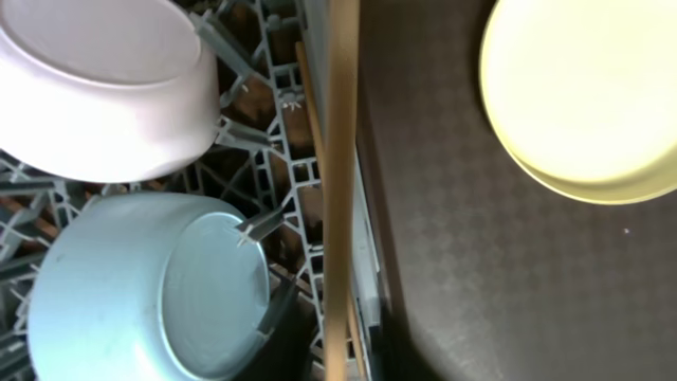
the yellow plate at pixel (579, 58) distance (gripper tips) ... 268 mm
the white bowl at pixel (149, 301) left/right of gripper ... left
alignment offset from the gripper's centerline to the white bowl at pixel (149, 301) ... left by 75 mm, then down by 26 mm
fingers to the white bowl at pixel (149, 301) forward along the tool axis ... 31 mm
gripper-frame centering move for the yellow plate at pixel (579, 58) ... right by 175 mm, then up by 49 mm
